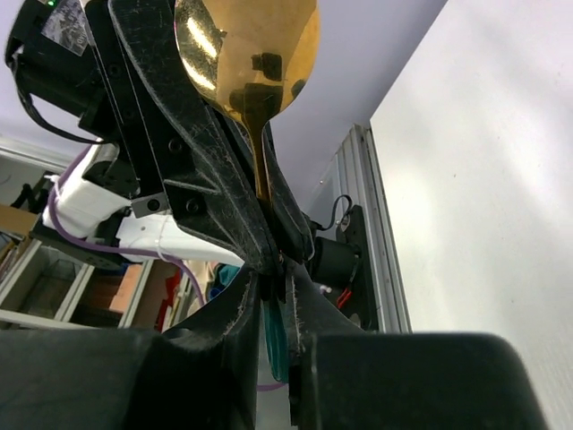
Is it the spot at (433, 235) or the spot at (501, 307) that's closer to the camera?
The spot at (501, 307)

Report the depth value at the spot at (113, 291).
202.3 cm

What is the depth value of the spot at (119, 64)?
15.0 cm

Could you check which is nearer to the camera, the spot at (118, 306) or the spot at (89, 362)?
The spot at (89, 362)

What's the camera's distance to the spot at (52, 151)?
73.2 cm

